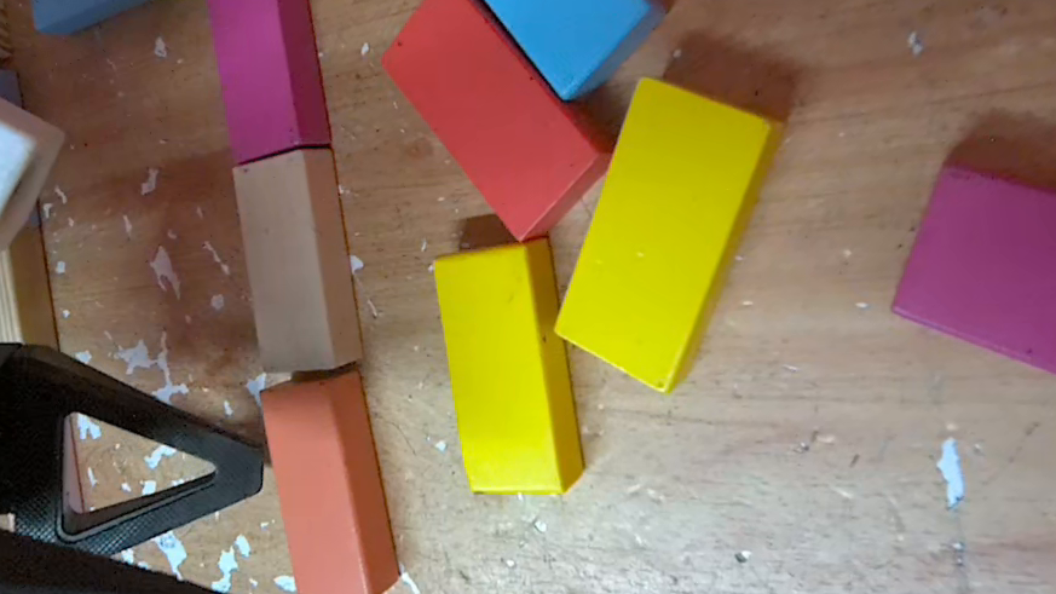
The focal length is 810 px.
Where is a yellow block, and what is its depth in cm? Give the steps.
Pixel: (698, 148)
Opposite edges: (614, 365), (712, 101)
Size in the image = √((712 - 614)² + (365 - 101)²) = 282 px
True size ≈ 5.9 cm
Depth = focal length · true size / size in the image = 810 · 5.9 / 282 = 16.9 cm
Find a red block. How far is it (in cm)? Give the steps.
Pixel: (529, 148)
Opposite edges: (410, 20), (573, 202)
Size in the image = √((573 - 410)² + (202 - 20)²) = 244 px
True size ≈ 6.2 cm
Depth = focal length · true size / size in the image = 810 · 6.2 / 244 = 20.6 cm
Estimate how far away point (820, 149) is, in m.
0.176
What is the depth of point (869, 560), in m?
0.176
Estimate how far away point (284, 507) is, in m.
0.249
